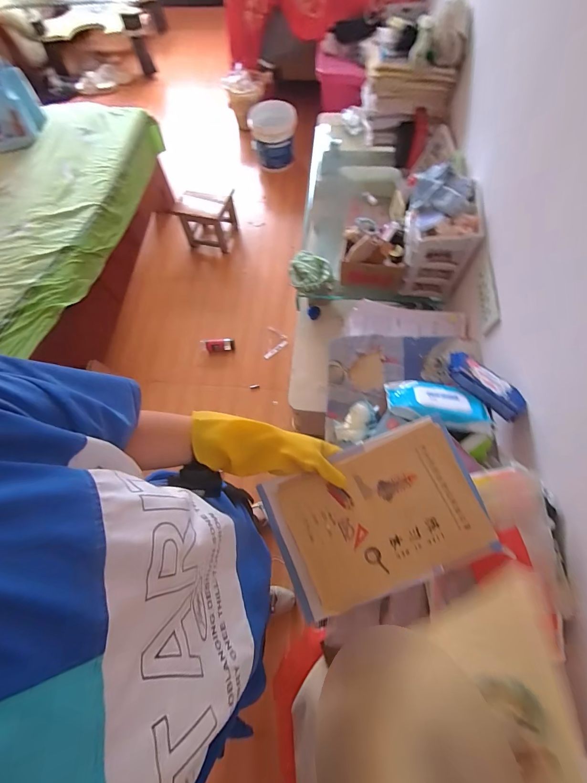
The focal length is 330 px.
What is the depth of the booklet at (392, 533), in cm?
48.3
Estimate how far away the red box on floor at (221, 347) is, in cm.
157.2
